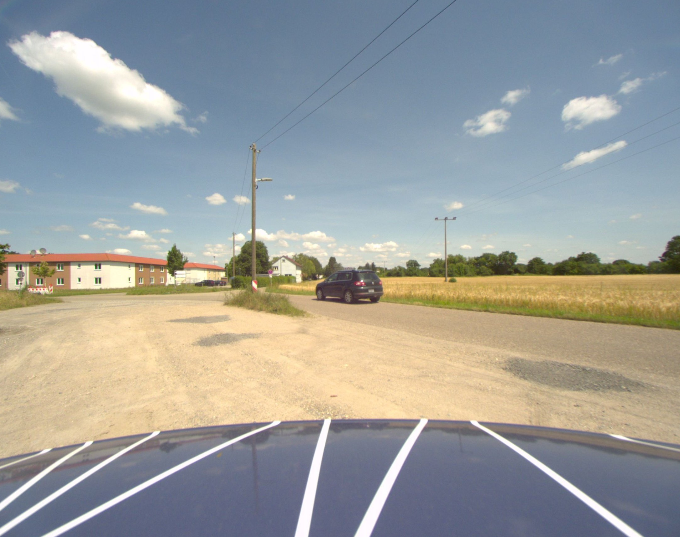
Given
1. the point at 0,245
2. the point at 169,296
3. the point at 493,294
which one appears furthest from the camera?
the point at 0,245

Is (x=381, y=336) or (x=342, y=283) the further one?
(x=342, y=283)

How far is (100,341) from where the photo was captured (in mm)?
7495

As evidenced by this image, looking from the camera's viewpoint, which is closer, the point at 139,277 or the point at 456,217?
the point at 456,217

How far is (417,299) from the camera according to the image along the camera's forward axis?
1537 cm

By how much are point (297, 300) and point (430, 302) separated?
760cm

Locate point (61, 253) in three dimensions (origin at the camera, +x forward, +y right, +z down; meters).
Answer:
(56.17, -57.19, -3.08)

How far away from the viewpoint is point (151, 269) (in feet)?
214

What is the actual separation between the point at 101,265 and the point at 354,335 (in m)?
68.7

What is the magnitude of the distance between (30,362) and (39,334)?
4.77 meters

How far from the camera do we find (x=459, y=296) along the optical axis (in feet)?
43.8

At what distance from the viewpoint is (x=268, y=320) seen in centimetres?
1028

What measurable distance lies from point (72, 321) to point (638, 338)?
61.2ft

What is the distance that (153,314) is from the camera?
13.1 metres

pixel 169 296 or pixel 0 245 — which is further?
pixel 0 245

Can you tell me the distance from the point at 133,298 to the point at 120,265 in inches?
1474

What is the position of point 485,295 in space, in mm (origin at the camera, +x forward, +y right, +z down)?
(12534, 6233, 1165)

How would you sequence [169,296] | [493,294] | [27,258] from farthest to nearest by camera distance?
[27,258] → [169,296] → [493,294]

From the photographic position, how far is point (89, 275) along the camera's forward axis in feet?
174

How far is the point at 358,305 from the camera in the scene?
12946 millimetres

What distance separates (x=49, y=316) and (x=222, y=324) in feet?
38.0

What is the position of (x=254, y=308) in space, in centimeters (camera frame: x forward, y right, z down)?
(1231, -379, 176)

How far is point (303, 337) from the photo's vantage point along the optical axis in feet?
24.9
